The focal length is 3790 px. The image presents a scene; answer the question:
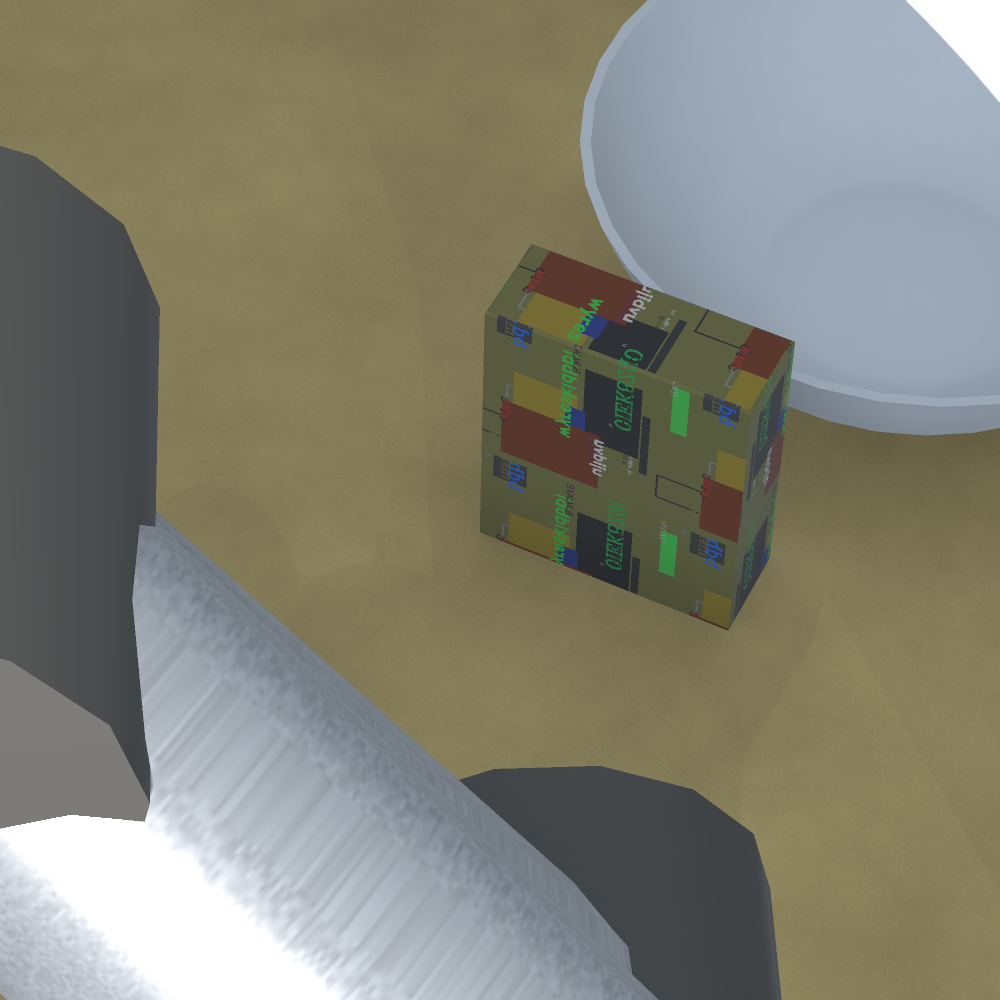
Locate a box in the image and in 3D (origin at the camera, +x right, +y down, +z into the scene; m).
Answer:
[632, 434], at (0.034, -0.017, 0.965)

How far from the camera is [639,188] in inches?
42.00

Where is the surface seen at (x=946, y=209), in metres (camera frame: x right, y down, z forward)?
(0.130, -0.084, 1.101)

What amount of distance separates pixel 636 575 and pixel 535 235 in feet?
0.441

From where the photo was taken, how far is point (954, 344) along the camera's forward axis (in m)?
1.067

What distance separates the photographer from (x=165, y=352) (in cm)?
106.6

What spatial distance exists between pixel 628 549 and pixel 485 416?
5.3cm

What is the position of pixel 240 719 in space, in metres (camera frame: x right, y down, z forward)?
(-0.039, 0.033, 0.563)

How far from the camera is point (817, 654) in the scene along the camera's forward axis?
1.002 meters

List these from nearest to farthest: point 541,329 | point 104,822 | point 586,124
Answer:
1. point 104,822
2. point 541,329
3. point 586,124

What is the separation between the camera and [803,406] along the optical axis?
1007mm

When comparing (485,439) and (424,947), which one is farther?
(485,439)

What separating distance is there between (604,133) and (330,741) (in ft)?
1.648

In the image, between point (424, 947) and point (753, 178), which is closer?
point (424, 947)

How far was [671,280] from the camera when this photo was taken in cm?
105.7

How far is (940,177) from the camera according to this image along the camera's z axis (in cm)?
110.8

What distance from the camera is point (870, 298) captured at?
1.078 m

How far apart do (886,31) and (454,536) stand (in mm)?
211
